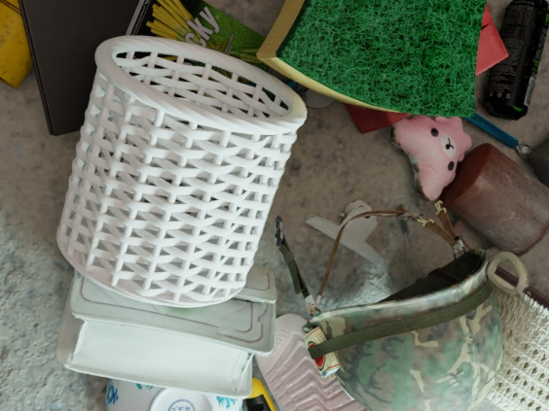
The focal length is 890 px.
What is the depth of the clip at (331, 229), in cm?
98.5
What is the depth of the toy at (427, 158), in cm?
99.9
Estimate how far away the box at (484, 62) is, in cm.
94.7
